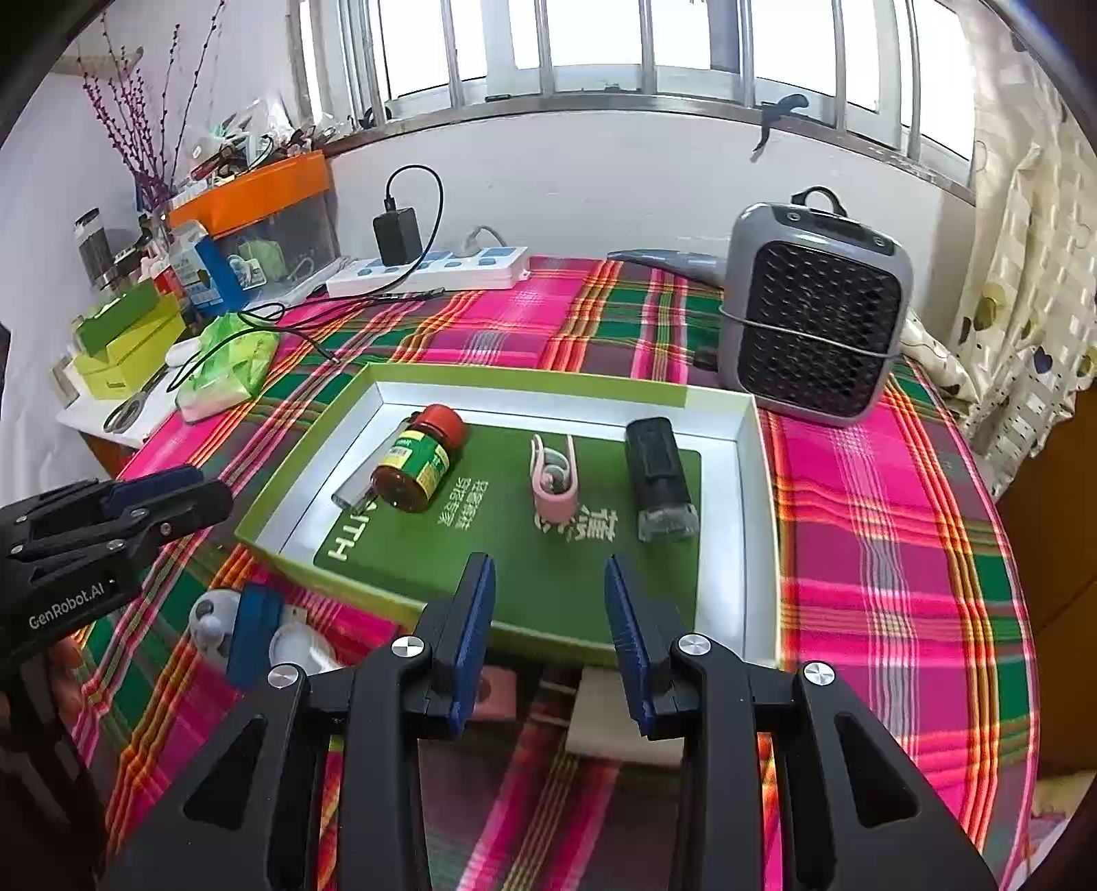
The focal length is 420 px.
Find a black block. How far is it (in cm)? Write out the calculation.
Location: (659, 473)
Edge pixels: (631, 484), (685, 475)
Apparent span = √((685 − 631)² + (484 − 475)²) = 55 px
Real span ≈ 2.6 cm
Depth = focal length × real span / apparent span = 420 × 2.6 / 55 = 19.9 cm
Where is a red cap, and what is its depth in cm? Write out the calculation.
Location: (443, 425)
Edge pixels: (423, 410), (464, 440)
Apparent span = √((464 − 423)² + (440 − 410)²) = 51 px
Real span ≈ 2.8 cm
Depth = focal length × real span / apparent span = 420 × 2.8 / 51 = 23.1 cm
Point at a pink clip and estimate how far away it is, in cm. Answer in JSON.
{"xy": [553, 480], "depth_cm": 20.6}
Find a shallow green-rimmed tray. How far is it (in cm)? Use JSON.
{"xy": [746, 494], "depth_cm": 19.6}
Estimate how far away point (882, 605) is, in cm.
14.9
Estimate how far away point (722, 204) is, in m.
0.474
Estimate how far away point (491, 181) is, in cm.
52.5
